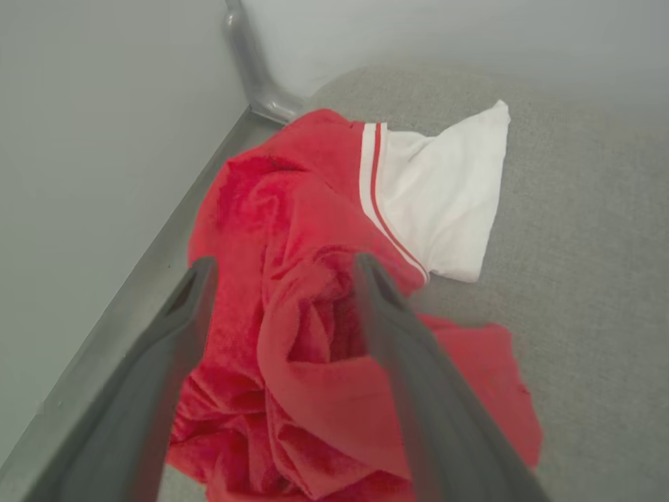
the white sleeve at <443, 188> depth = 23.7 cm
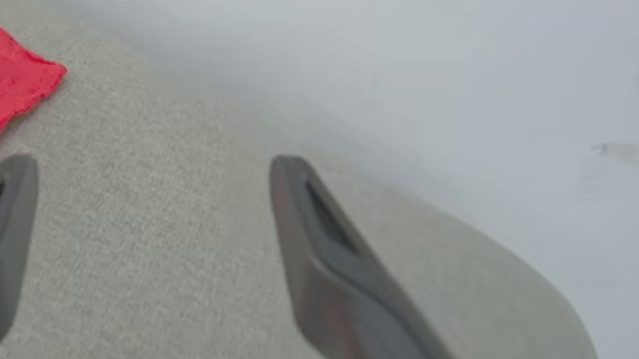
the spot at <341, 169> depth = 43.4 cm
